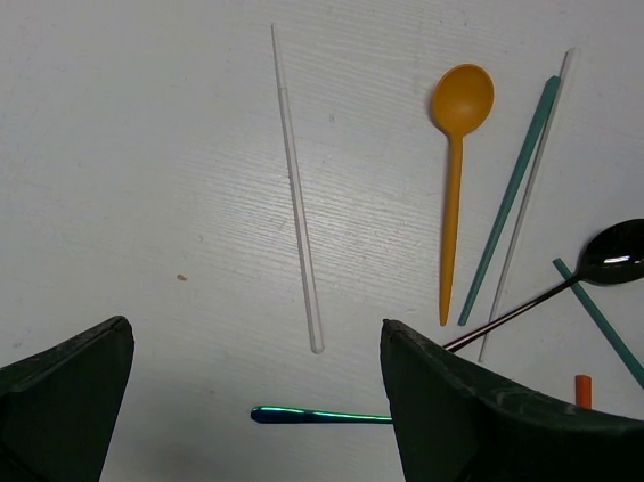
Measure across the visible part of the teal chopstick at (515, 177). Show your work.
Physical size ~ 19.1 cm
Edges: (459, 323), (556, 75)
Size in the image = sqrt((556 - 459)**2 + (323 - 75)**2) = 266 px
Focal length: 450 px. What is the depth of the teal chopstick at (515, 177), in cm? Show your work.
Distance = focal length * physical size / size in the image = 450 * 19.1 / 266 = 32.3 cm
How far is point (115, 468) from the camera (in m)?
0.299
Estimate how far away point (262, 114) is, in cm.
31.3
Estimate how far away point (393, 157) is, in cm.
31.2
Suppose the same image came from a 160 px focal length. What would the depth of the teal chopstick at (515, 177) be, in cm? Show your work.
Distance = focal length * physical size / size in the image = 160 * 19.1 / 266 = 11.5 cm
